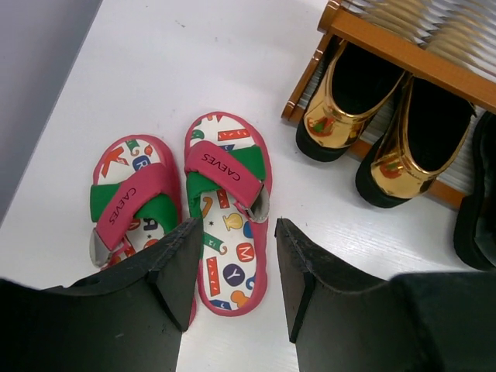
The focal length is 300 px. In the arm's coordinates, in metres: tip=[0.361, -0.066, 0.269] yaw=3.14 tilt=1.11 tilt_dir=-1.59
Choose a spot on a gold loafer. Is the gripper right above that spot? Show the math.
Gold loafer: at (359, 81)
Spot straight below the gripper: (238, 244)
Gap right in the picture ≈ 0.131 m
Gap up in the picture ≈ 0.170 m
Picture right, in the arm's axes = (cos(yaw), sin(yaw)) = (cos(3.14), sin(3.14)) = (-1.000, 0.002)
Picture up, in the arm's axes = (-sin(yaw), cos(yaw)) = (-0.002, -1.000)
Move = gap right × picture right + gap up × picture up = 0.131 × (-1.000, 0.002) + 0.170 × (-0.002, -1.000) = (-0.131, -0.170) m
Target = tip + move = (0.361, -0.066) + (-0.131, -0.170) = (0.230, -0.236) m
Distance to move = √((-0.131)² + (-0.170)²) = 0.215 m
Lined up (within 0.02 m)? 0.215 ≥ 0.02, so no
